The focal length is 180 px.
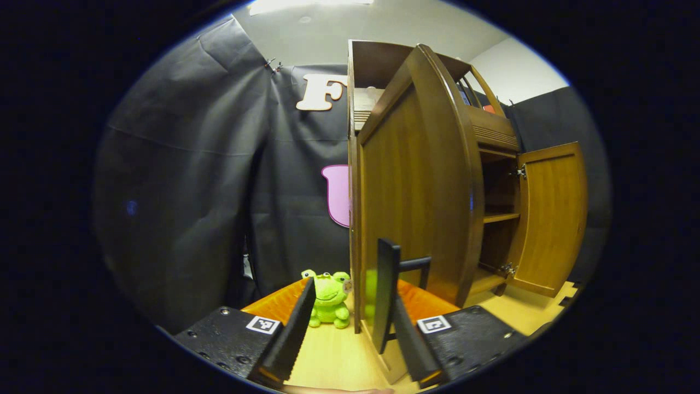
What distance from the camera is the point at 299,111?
0.667m

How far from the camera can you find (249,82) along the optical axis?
1.494 ft

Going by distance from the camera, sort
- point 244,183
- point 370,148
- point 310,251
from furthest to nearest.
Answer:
point 310,251
point 244,183
point 370,148

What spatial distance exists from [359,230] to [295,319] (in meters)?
0.263

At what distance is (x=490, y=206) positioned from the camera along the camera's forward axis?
49.6cm

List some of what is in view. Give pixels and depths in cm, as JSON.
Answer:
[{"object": "green plush frog", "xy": [327, 300], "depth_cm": 37.5}]

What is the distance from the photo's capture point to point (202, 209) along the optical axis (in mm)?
337

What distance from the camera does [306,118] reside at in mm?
674

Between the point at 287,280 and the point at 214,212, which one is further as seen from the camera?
the point at 287,280

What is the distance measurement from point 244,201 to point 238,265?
0.258 meters

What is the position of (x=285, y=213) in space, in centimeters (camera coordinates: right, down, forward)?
(-25.1, 6.0, 65.5)

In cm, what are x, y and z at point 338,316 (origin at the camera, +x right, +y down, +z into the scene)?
(-2.8, 34.6, 36.6)

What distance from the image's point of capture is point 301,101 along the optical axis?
2.183 feet

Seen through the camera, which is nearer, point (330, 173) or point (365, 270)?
point (365, 270)

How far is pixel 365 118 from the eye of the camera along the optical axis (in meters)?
0.324

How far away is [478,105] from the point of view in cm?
45.0

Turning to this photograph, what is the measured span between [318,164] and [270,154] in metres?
0.200

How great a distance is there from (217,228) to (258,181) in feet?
0.872
